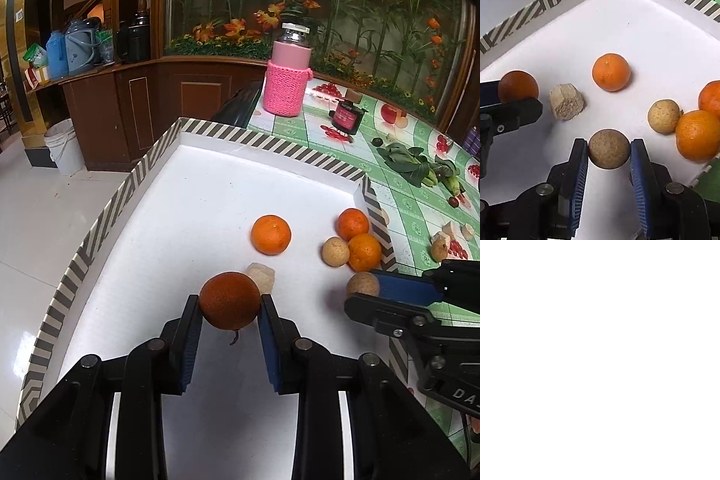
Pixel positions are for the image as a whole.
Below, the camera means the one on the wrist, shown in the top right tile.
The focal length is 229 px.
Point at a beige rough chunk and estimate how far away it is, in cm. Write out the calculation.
Location: (566, 101)
Opposite edges: (550, 106), (583, 96)
Apparent size = √((583 − 550)² + (106 − 96)²) = 34 px
Physical size ≈ 2.6 cm
Distance from the camera = focal length × physical size ÷ apparent size = 229 × 2.6 ÷ 34 = 17.5 cm
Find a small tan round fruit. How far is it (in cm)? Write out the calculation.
Location: (608, 149)
Opposite edges: (609, 128), (609, 170)
Apparent size = 170 − 128 = 42 px
Physical size ≈ 2.2 cm
Distance from the camera = focal length × physical size ÷ apparent size = 229 × 2.2 ÷ 42 = 12.0 cm
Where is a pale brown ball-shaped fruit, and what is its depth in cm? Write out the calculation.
Location: (663, 116)
Opposite edges: (656, 132), (670, 99)
Apparent size = √((670 − 656)² + (132 − 99)²) = 36 px
Physical size ≈ 2.5 cm
Distance from the camera = focal length × physical size ÷ apparent size = 229 × 2.5 ÷ 36 = 15.9 cm
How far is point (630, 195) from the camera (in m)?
0.140
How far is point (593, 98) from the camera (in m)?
0.189
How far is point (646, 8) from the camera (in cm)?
24.4
